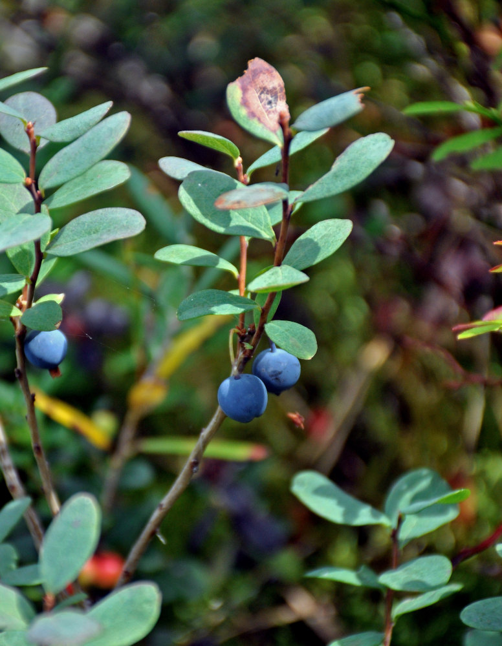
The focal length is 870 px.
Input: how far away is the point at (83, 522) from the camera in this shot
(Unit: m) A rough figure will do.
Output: 0.12
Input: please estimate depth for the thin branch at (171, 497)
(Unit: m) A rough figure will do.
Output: 0.15
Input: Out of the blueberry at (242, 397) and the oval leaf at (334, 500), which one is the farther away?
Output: oval leaf
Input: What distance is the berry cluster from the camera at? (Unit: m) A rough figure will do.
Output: 0.14
